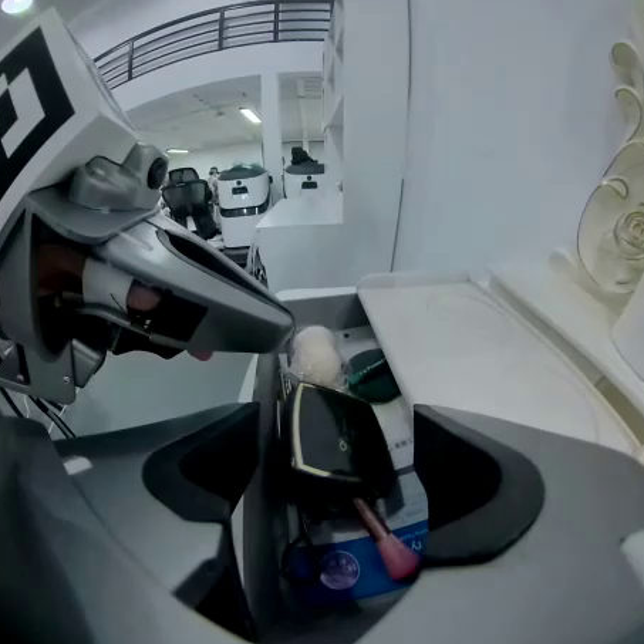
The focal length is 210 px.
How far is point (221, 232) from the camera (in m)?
2.09
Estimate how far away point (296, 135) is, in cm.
287.1
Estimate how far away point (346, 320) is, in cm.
24.2
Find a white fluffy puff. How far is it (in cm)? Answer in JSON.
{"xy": [314, 353], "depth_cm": 17.7}
